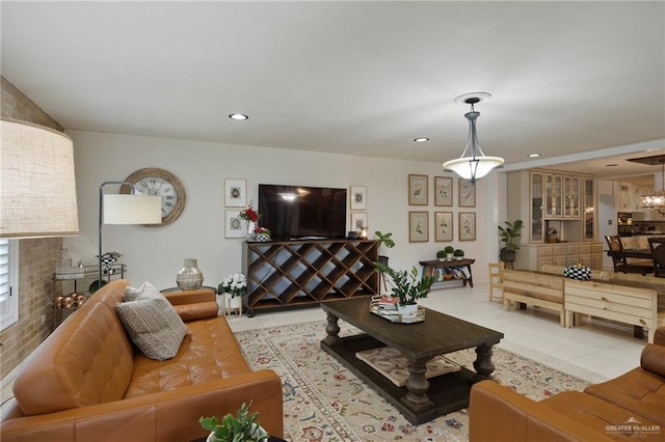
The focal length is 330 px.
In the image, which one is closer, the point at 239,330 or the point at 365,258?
the point at 239,330

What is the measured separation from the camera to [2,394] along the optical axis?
244 centimetres

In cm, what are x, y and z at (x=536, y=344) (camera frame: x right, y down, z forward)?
(209, 127, 340)

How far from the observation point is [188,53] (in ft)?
7.19

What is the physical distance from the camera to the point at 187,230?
14.8 feet

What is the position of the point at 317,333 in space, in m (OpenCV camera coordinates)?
(-0.17, 1.28, 3.76)

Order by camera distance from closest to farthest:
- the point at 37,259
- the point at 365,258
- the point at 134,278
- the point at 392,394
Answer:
the point at 392,394, the point at 37,259, the point at 134,278, the point at 365,258

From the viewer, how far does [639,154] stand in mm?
5477

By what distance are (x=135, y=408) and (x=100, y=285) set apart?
2.89 metres

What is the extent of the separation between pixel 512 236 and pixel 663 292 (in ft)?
10.8

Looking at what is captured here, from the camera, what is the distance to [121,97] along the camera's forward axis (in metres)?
2.95

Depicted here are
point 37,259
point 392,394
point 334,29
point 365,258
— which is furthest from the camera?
point 365,258

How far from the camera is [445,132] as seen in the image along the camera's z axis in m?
4.13

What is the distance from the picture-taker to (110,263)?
3869 millimetres

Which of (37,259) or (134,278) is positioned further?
(134,278)

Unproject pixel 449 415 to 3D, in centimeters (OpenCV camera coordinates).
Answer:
(76, 127, 217)

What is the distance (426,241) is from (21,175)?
6027 mm

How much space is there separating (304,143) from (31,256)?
10.6ft

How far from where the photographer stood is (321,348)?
3.27 m

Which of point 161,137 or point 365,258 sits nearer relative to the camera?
point 161,137

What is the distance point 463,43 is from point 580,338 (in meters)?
3.39

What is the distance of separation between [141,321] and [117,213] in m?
1.53

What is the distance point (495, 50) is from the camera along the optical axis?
7.04ft
